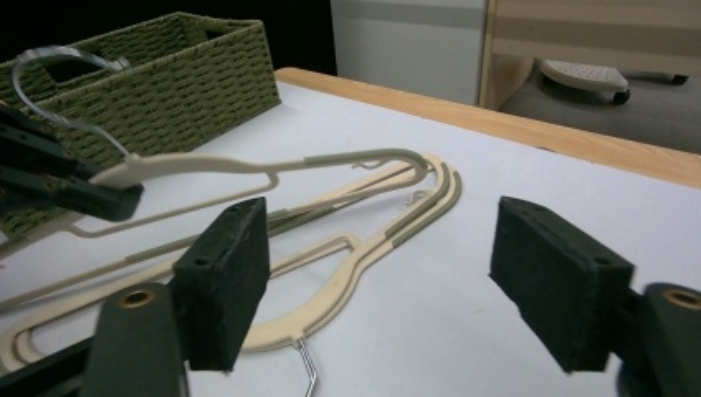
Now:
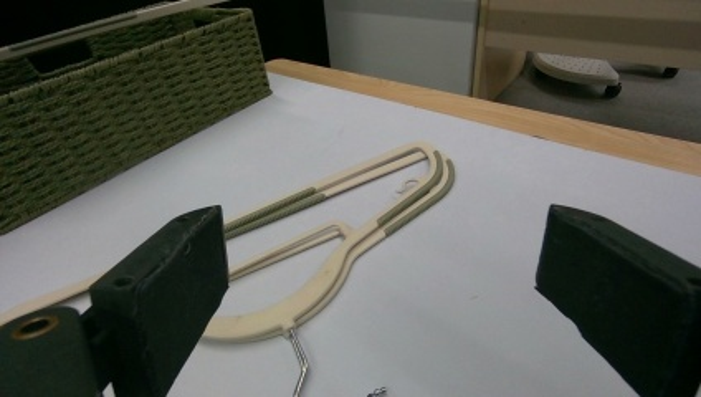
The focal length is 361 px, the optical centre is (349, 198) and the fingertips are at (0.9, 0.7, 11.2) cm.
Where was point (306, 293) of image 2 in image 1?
[315, 304]
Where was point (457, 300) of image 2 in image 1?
[463, 311]
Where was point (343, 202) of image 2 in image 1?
[351, 214]
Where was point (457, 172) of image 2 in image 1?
[463, 184]
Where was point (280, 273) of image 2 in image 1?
[289, 284]
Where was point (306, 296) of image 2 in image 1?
[315, 307]
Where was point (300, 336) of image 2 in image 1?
[309, 346]
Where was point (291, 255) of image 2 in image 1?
[299, 267]
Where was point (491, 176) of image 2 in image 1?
[498, 188]
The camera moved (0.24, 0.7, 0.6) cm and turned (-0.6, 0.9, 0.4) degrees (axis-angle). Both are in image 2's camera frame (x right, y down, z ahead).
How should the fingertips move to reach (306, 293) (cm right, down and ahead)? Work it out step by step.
In image 1: (315, 304)
Lens distortion: small
Corrected for the turn = (315, 304) rotated by (0.6, -0.9, -0.4) degrees = (310, 300)
Disparity in y = 300 - 293 = 7 px, too small to triangulate
Depth by eye ≈ 26.3 cm
Right of the camera = (x - centre x) × depth / focal length = (306 - 349) × 26.3 / 361 = -3.1 cm
Down from the camera = (y - centre y) × depth / focal length = (293 - 198) × 26.3 / 361 = 6.9 cm
Offset = (right, down, depth) - fingertips = (-3.1, 6.9, 26.3) - (0.9, 0.7, 11.2) = (-4.0, 6.2, 15.1) cm
Between the fingers? no
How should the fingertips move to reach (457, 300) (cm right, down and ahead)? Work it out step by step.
In image 1: (463, 311)
Lens distortion: small
Corrected for the turn = (463, 311) rotated by (0.6, -0.9, -0.4) degrees = (457, 306)
Disparity in y = 306 - 300 = 6 px, too small to triangulate
Depth by eye ≈ 24.7 cm
Right of the camera = (x - centre x) × depth / focal length = (457 - 349) × 24.7 / 361 = 7.4 cm
Down from the camera = (y - centre y) × depth / focal length = (300 - 198) × 24.7 / 361 = 7.0 cm
Offset = (right, down, depth) - fingertips = (7.4, 7.0, 24.7) - (0.9, 0.7, 11.2) = (6.5, 6.3, 13.5) cm
Between the fingers? no
